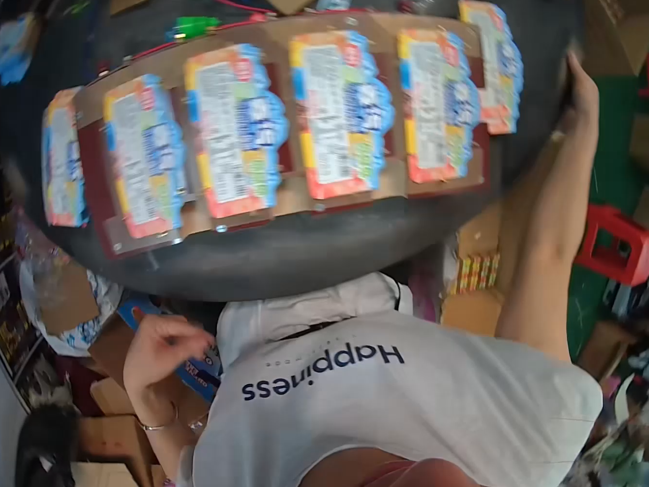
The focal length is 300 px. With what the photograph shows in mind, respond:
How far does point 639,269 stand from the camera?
857 mm

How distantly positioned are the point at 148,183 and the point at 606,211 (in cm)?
177.6

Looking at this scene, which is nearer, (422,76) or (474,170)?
(422,76)

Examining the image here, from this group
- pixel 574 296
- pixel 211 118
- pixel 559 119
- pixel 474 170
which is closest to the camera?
pixel 211 118

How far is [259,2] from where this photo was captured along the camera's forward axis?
0.744 ft

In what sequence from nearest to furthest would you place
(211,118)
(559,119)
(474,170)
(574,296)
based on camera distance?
1. (211,118)
2. (474,170)
3. (559,119)
4. (574,296)

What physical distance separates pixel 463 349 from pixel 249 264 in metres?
0.254

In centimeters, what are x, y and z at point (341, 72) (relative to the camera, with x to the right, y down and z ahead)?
(0.9, -14.6, 22.5)

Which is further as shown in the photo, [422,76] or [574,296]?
[574,296]

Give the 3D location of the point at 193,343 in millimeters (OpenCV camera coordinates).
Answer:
(-157, 114, 310)

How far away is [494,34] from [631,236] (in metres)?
1.480

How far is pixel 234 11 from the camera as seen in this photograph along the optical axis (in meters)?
0.235

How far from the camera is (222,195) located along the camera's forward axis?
25.4cm

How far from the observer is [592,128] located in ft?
0.878

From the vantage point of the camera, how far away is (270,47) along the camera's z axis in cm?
21.1

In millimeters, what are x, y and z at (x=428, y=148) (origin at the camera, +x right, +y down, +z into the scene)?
(96, -90, 258)

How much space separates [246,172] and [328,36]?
13.8 cm

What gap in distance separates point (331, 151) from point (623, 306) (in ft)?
8.816

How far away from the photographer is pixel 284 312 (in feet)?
1.309

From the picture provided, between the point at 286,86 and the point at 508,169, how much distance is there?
0.301 metres

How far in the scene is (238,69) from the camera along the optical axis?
0.700ft

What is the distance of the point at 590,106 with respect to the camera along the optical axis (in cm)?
26.2
